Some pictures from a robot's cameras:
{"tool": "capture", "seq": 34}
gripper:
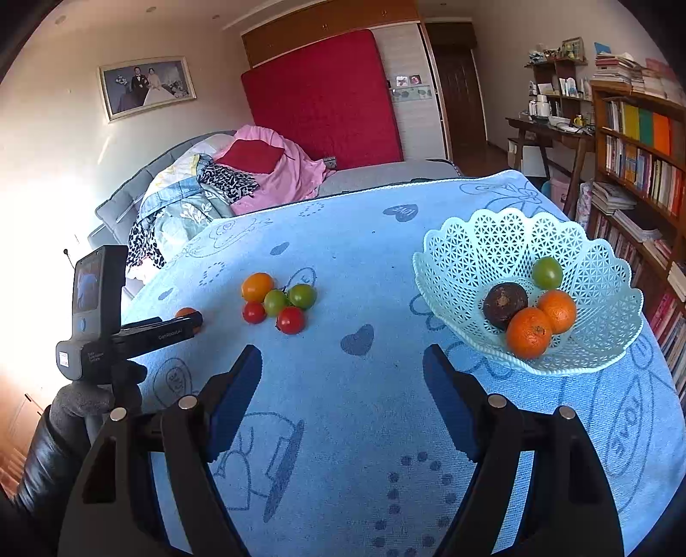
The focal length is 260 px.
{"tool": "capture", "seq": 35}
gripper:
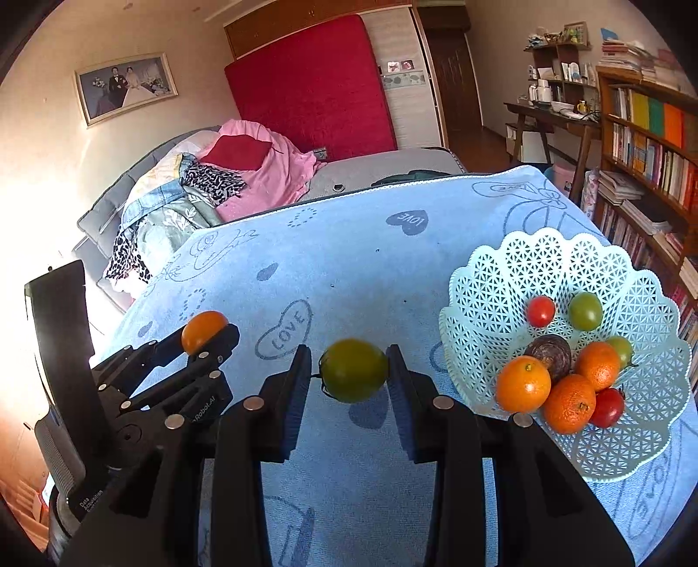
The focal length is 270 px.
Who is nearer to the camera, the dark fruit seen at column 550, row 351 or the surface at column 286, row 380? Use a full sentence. Comparing how far the dark fruit seen at column 550, row 351 and the surface at column 286, row 380 are from the camera, the nearer is the surface at column 286, row 380.
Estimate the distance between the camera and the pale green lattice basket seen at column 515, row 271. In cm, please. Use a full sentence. From the lens, the pale green lattice basket seen at column 515, row 271 is about 20.7 cm away.
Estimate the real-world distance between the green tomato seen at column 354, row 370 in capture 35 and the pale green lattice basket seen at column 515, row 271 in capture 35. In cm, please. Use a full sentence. The vector from the green tomato seen at column 354, row 370 in capture 35 to the pale green lattice basket seen at column 515, row 271 in capture 35 has a length of 18.6 cm.
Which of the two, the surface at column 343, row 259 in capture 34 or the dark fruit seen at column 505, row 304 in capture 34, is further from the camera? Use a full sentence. Of the two, the surface at column 343, row 259 in capture 34 and the dark fruit seen at column 505, row 304 in capture 34, the farther is the surface at column 343, row 259 in capture 34.
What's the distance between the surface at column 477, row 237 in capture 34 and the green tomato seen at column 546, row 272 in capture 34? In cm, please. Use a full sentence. The surface at column 477, row 237 in capture 34 and the green tomato seen at column 546, row 272 in capture 34 sit about 8.9 cm from each other.
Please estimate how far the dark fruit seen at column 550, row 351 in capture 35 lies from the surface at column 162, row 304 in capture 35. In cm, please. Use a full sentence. Taking depth into account, the dark fruit seen at column 550, row 351 in capture 35 and the surface at column 162, row 304 in capture 35 are 52.0 cm apart.
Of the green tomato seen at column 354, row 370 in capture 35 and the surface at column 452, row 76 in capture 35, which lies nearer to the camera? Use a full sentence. The nearer to the camera, of the green tomato seen at column 354, row 370 in capture 35 and the surface at column 452, row 76 in capture 35, is the green tomato seen at column 354, row 370 in capture 35.
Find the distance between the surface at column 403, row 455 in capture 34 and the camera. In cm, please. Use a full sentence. Along the camera's viewing axis, the surface at column 403, row 455 in capture 34 is 14.8 cm out.
